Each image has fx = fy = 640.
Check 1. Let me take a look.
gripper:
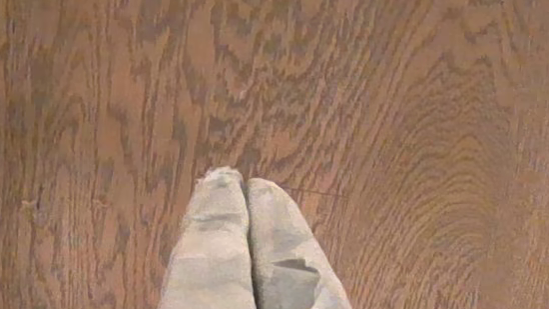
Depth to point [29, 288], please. The depth is 51.2 centimeters.
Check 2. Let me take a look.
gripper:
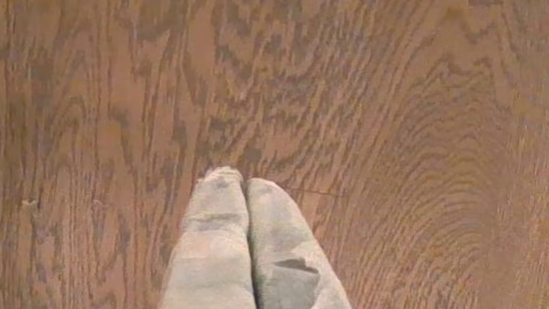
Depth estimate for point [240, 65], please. Approximately 55.0 centimeters.
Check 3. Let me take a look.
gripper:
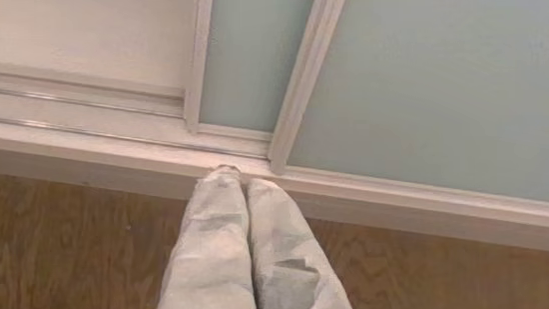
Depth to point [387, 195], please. 75.2 centimeters from the camera.
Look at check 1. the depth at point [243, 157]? It's about 54.6 centimeters away.
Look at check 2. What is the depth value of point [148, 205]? Maybe 53.2 centimeters.
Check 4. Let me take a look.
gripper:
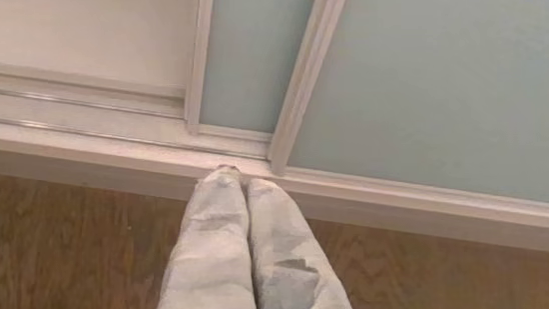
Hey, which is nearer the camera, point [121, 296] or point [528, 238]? Point [121, 296] is closer to the camera.
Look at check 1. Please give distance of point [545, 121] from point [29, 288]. 46.4 centimeters or so.
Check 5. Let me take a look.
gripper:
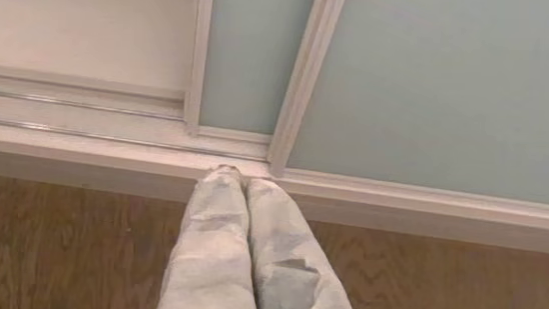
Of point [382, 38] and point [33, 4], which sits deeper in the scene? Probably point [33, 4].
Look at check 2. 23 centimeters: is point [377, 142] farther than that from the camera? yes
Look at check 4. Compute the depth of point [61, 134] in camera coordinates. Depth: 71.8 centimeters.
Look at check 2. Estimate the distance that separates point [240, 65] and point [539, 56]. Around 25.5 centimeters, point to point.
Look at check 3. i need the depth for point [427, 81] Roughly 61.1 centimeters from the viewpoint.
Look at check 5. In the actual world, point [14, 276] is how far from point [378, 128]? My estimate is 42.7 centimeters.
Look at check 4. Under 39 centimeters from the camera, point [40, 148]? no
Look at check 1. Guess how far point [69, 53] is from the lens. It's 52.5 centimeters away.
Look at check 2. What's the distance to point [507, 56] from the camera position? That's 59.0 centimeters.
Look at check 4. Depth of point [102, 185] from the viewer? It's roughly 76.0 centimeters from the lens.
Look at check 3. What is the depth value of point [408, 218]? The depth is 79.2 centimeters.
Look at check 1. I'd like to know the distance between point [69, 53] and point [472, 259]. Best guess: 38.6 centimeters.
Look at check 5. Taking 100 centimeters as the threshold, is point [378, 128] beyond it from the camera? no
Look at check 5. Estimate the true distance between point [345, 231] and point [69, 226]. Straight line: 33.5 centimeters.
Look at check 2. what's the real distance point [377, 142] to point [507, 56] My estimate is 13.3 centimeters.
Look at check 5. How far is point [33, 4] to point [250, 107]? Around 32.0 centimeters.
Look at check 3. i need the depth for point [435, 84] I'd estimate 61.3 centimeters.
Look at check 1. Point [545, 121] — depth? I'd estimate 59.4 centimeters.
